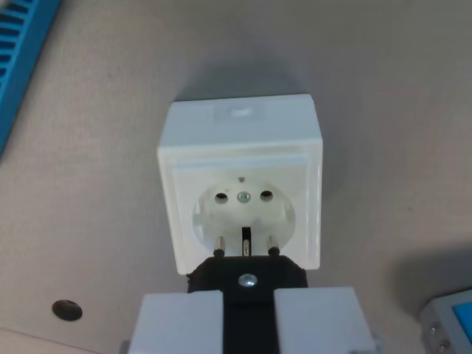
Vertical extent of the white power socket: 0.049m
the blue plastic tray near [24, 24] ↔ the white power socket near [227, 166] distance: 0.087m
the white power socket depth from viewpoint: 0.162m
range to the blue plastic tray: 0.157m
